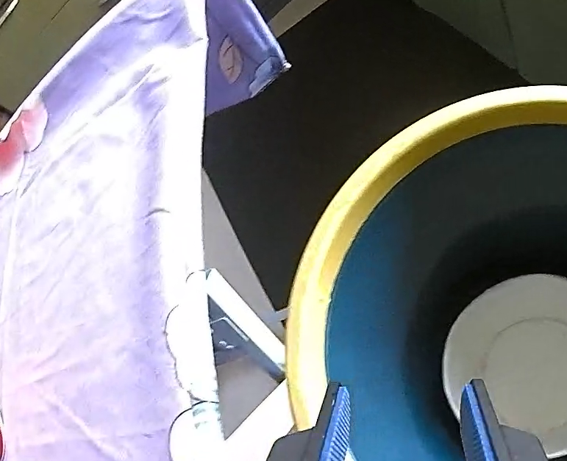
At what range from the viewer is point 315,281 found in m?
0.215

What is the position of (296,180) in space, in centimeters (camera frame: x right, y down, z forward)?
(3.0, -12.2, 111.5)

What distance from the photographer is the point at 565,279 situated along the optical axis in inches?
10.38

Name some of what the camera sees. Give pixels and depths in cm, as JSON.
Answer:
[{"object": "white round disc", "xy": [538, 367], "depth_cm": 26.1}]

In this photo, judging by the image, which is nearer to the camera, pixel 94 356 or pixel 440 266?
pixel 94 356

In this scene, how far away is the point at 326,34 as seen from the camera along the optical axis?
49.92 inches

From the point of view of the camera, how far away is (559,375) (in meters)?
0.250

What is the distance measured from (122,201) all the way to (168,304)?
86 mm

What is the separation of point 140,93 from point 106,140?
39 millimetres

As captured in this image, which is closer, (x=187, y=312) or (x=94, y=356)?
(x=187, y=312)

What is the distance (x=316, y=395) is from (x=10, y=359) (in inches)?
9.64

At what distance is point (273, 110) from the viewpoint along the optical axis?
1.254m

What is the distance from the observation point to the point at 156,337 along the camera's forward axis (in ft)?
0.644

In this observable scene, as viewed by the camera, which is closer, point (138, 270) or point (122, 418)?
point (122, 418)

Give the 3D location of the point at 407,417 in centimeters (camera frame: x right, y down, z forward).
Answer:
(7.2, 11.3, 25.0)

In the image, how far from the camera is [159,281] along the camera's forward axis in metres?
0.206

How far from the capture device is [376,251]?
0.235 m

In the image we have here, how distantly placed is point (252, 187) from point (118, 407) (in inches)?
39.53
